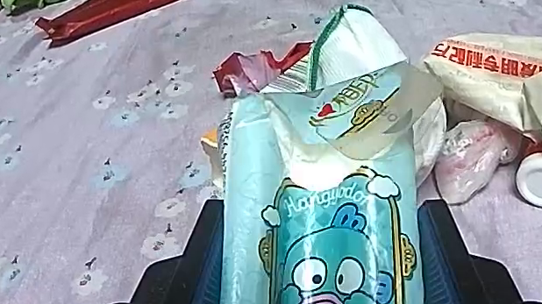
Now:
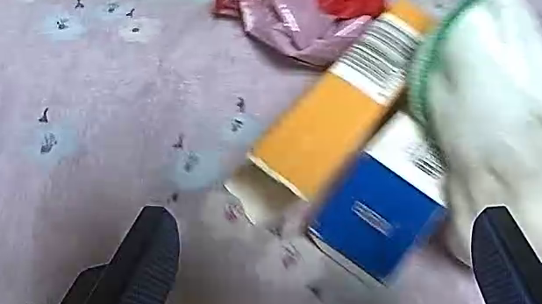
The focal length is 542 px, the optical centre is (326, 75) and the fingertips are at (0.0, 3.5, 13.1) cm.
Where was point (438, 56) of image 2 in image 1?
[317, 66]
